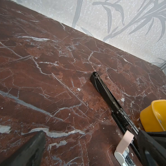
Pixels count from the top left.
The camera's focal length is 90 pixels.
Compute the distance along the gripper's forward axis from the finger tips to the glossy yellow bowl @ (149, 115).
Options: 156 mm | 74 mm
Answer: 156 mm
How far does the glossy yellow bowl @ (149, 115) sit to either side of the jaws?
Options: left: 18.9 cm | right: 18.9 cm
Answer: right: 18.9 cm
